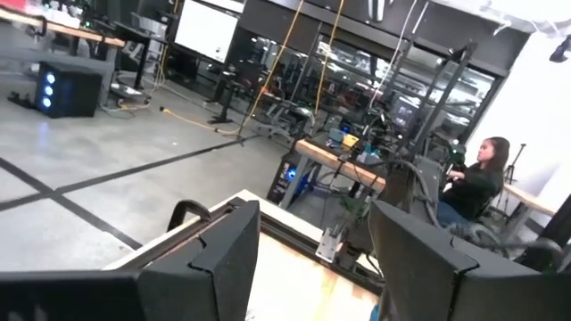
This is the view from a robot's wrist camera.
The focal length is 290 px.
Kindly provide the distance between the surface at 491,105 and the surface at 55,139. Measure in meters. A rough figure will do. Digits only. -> 5.7
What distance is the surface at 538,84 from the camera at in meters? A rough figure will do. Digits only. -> 4.2
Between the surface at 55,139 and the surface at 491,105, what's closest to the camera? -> surface at 55,139
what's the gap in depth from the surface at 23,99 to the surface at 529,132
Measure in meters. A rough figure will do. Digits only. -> 1.5
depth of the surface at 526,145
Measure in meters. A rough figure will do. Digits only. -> 4.3
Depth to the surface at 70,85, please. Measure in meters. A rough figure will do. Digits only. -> 2.8
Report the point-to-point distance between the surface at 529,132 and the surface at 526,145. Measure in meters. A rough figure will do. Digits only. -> 0.2
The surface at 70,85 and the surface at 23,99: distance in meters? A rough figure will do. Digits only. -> 0.5
